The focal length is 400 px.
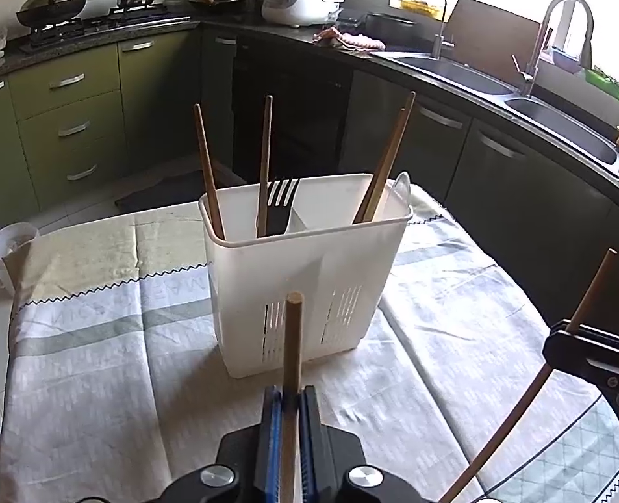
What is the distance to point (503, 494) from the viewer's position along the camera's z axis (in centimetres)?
26.9

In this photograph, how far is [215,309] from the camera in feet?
0.983

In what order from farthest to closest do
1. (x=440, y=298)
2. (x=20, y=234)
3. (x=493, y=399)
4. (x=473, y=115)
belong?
(x=20, y=234)
(x=473, y=115)
(x=440, y=298)
(x=493, y=399)

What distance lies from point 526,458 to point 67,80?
175.3cm

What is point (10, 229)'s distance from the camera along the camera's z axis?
1.248 metres

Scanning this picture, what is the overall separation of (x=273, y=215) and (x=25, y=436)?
0.940 feet

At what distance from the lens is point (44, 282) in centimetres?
38.8

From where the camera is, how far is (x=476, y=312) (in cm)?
43.9

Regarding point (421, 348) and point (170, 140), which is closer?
point (421, 348)

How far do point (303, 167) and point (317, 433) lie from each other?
1.433 m

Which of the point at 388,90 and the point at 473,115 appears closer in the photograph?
the point at 473,115

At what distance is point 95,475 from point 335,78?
47.62 inches

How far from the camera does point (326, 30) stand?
1119 mm

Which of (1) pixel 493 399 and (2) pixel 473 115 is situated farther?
(2) pixel 473 115

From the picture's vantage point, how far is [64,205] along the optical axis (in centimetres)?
157.9

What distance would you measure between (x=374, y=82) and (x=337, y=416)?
1.011 meters

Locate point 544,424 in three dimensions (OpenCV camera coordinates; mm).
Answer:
(244, 167, 328)

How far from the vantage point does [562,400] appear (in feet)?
1.154

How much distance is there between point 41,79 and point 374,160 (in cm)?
128.3

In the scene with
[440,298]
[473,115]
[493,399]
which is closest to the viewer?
[493,399]

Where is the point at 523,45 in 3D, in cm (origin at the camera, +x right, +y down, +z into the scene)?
(76.3, -75.8, 114.3)

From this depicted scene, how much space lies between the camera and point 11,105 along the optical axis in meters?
1.148

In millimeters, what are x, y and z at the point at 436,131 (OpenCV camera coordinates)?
(340, -328, 1009)
